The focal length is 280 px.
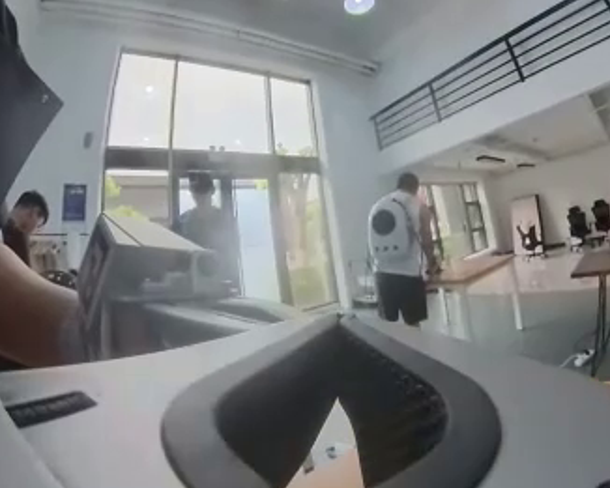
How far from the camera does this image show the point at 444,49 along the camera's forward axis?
3.916 metres

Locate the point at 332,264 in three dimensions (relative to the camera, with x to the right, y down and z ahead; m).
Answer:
(0.518, 0.407, 5.565)

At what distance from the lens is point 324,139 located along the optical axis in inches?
208.62

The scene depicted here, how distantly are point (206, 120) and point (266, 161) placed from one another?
1286 mm

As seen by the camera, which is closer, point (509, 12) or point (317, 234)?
point (509, 12)

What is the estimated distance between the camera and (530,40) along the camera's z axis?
8.609ft

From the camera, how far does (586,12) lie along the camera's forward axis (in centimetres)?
178.9

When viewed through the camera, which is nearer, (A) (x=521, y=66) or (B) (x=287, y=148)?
(A) (x=521, y=66)

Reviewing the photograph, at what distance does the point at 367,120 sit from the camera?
5.837 meters

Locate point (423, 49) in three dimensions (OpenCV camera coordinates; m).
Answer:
(2.289, -3.727, 4.303)

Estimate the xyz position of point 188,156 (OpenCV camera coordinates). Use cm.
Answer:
(-193.4, -134.8, 434.3)

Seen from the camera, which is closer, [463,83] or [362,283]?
[463,83]

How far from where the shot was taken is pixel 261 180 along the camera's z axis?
4.959 meters

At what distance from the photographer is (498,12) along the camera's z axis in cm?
286.0

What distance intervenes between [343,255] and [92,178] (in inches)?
168.68

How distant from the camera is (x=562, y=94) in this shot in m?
2.512

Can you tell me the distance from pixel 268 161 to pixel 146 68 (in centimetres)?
271.7

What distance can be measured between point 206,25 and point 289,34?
5.315 ft

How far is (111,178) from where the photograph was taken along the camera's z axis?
3.812m

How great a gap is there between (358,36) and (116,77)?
5.200 metres

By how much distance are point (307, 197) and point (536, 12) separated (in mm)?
5088
